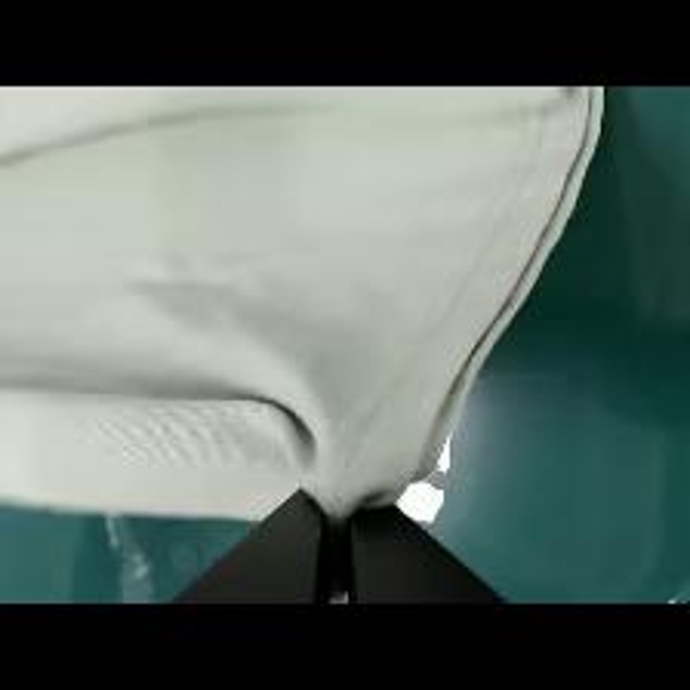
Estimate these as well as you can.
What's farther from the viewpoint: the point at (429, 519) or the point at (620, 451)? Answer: the point at (429, 519)
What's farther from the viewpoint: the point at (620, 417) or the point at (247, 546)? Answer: the point at (620, 417)
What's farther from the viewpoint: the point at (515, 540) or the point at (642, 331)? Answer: the point at (515, 540)
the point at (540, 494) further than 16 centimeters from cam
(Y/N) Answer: Y
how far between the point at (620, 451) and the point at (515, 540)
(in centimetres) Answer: about 5.4 centimeters
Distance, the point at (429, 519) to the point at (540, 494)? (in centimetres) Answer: about 4.7 centimeters
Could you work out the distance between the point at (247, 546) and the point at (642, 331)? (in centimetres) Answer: about 17.7 centimeters
